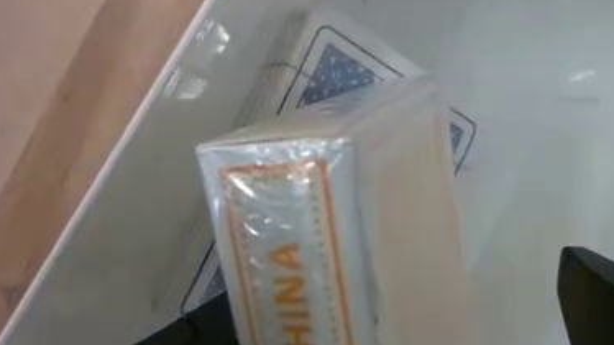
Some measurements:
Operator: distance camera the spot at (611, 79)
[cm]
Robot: 15.6 centimeters.
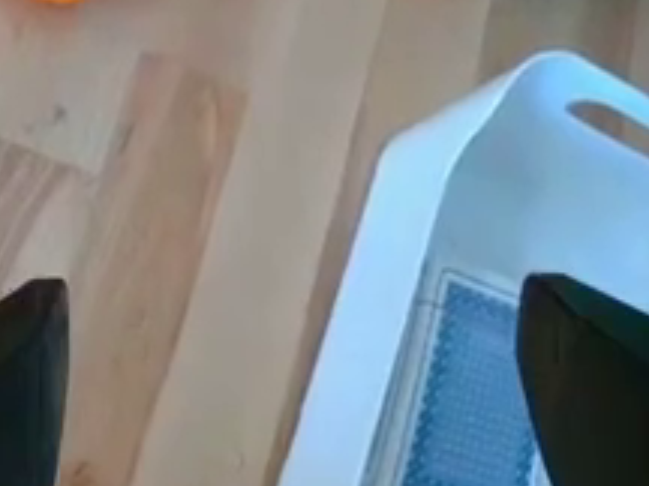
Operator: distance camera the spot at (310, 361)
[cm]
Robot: 35.3 centimeters.
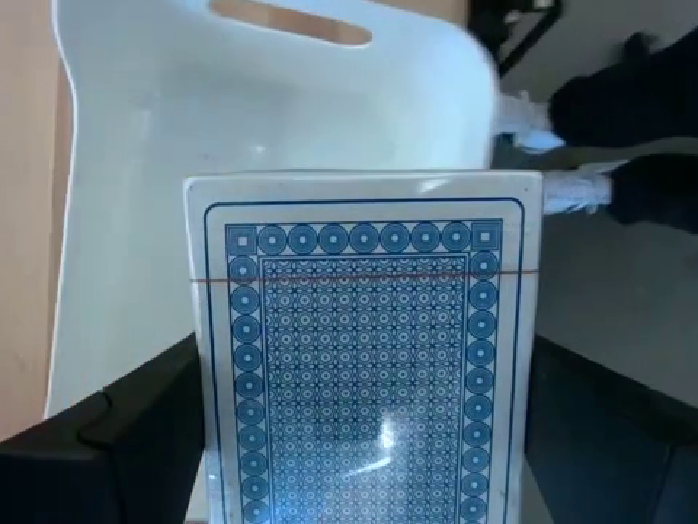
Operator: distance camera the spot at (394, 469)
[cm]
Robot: 9.2 centimeters.
